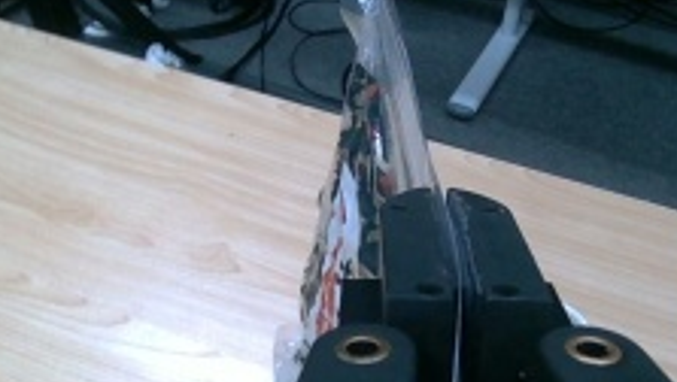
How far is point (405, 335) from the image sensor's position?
75mm

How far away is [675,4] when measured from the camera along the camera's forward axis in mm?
1821

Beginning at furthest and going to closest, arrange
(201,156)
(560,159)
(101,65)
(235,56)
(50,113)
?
1. (235,56)
2. (560,159)
3. (101,65)
4. (50,113)
5. (201,156)

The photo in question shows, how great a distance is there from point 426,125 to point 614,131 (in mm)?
426

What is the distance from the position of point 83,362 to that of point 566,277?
0.313 metres

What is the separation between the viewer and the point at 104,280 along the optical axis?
44.4 cm

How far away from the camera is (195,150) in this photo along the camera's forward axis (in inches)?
20.85

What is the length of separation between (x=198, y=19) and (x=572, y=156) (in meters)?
1.013

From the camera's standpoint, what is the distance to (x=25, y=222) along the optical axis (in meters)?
0.481

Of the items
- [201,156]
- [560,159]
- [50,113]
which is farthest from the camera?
[560,159]

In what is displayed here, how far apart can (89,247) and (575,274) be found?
1.095 feet

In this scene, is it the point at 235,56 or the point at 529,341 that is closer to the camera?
the point at 529,341

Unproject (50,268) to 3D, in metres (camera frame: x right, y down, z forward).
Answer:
(-0.193, 0.052, 0.452)

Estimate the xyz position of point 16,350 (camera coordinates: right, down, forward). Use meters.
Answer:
(-0.196, 0.098, 0.409)

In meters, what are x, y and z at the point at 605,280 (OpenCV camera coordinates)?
(0.181, 0.061, 0.433)

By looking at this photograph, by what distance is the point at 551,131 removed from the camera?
1462 millimetres

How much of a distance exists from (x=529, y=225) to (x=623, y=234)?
0.221 ft

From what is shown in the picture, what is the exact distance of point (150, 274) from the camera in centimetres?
44.6

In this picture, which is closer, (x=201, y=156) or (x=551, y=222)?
(x=551, y=222)

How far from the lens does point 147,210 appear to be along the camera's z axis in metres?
0.486

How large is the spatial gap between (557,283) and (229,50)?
1.382 meters

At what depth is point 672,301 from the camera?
42.1cm

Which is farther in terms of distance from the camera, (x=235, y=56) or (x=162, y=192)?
(x=235, y=56)
